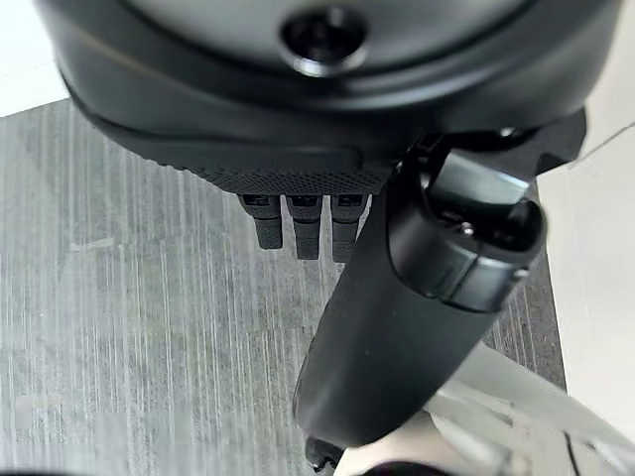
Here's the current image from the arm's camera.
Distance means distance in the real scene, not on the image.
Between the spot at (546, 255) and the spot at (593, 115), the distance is 23.4 cm.
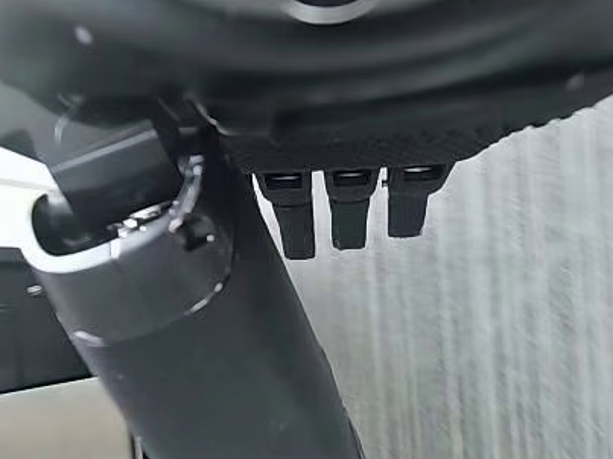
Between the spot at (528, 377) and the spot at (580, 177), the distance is 25.1 cm.
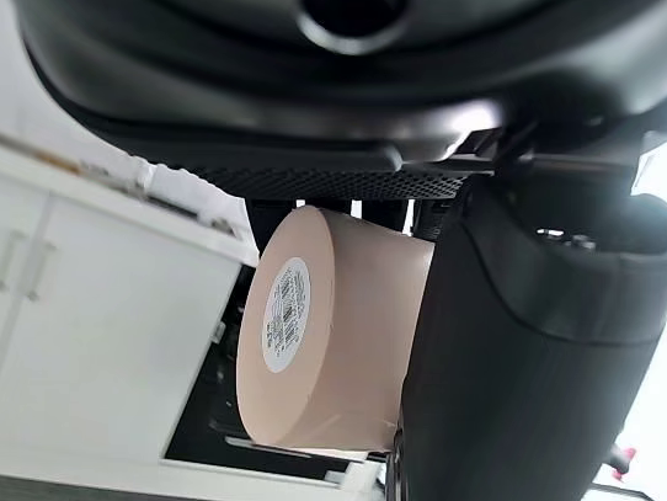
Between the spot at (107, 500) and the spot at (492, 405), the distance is 118.1 cm.
